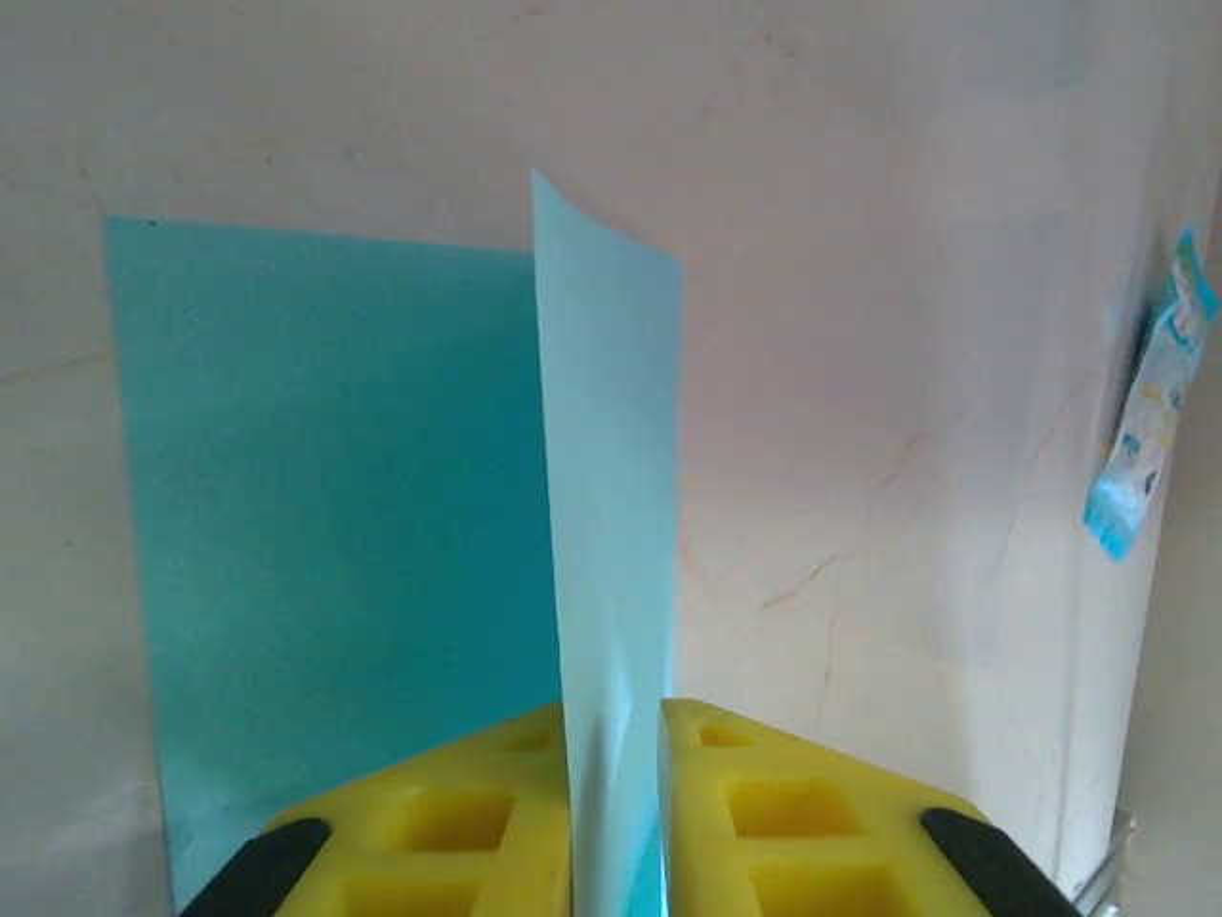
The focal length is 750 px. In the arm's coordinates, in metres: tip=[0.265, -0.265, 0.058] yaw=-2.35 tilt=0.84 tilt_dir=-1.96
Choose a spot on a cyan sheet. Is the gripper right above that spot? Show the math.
Cyan sheet: pixel (325, 537)
Going straight down, the gripper lands at: (438, 644)
Offset right in the image ≈ -0.018 m
Offset up in the image ≈ 0.022 m
Image right, in the arm's axes = (cos(yaw), sin(yaw)) = (cos(-2.35), sin(-2.35)) = (-0.703, -0.711)
Image up, in the arm's axes = (-sin(yaw), cos(yaw)) = (0.711, -0.703)
Move = offset right · image right + offset up · image up = -0.018 · (-0.703, -0.711) + 0.022 · (0.711, -0.703) = (0.028, -0.003) m
New position = tip + move = (0.265, -0.265) + (0.028, -0.003) = (0.293, -0.268) m
Distance to move = √(0.028² + (-0.003)²) = 0.028 m
Lined up (within 0.02 m)? 0.028 ≥ 0.02, so no
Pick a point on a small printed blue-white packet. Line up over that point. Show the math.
Small printed blue-white packet: pixel (1152, 430)
Going straight down, the gripper lands at: (438, 644)
Offset right in the image ≈ 0.432 m
Offset up in the image ≈ -0.006 m (measured in the arm's xy plane; from this camera angle, the point appears above the landing spot)
Image right, in the arm's axes = (cos(yaw), sin(yaw)) = (cos(-2.35), sin(-2.35)) = (-0.703, -0.711)
Image up, in the arm's axes = (-sin(yaw), cos(yaw)) = (0.711, -0.703)
Move = offset right · image right + offset up · image up = 0.432 · (-0.703, -0.711) + (-0.006) · (0.711, -0.703) = (-0.308, -0.303) m
New position = tip + move = (0.265, -0.265) + (-0.308, -0.303) = (-0.043, -0.568) m
Distance to move = √((-0.308)² + (-0.303)²) = 0.432 m
Lined up before the move (within 0.02 m)? 0.432 ≥ 0.02, so no
